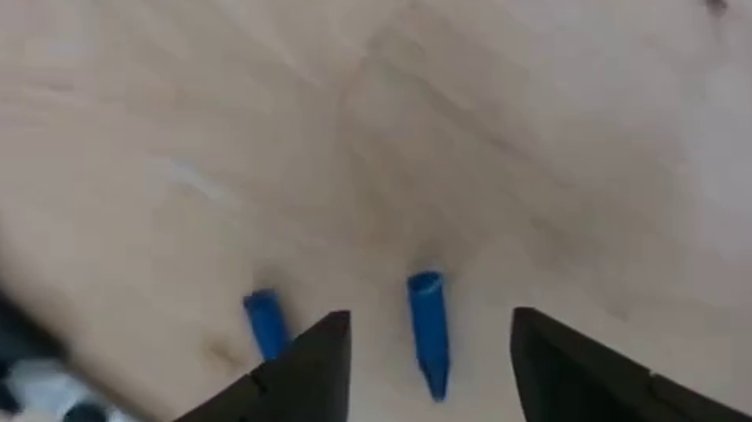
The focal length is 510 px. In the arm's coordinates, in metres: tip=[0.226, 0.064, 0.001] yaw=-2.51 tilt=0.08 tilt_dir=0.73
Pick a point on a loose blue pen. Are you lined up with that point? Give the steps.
Loose blue pen: pixel (428, 331)
Spot straight below the gripper: (429, 309)
Error right in the picture ≈ 0.000 m
Error up in the picture ≈ -0.006 m
Picture right, in the arm's axes = (cos(yaw), sin(yaw)) = (cos(-2.51), sin(-2.51)) = (-0.807, -0.590)
Picture up, in the arm's axes = (-sin(yaw), cos(yaw)) = (0.590, -0.807)
Move = error right × picture right + error up × picture up = 0.000 × (-0.807, -0.590) + (-0.006) × (0.590, -0.807) = (-0.004, 0.005) m
Goal = tip + move = (0.226, 0.064) + (-0.004, 0.005) = (0.222, 0.069) m
Distance to move = √((-0.004)² + 0.005²) = 0.006 m
Lined up (within 0.02 m)? 0.006 < 0.02, so yes
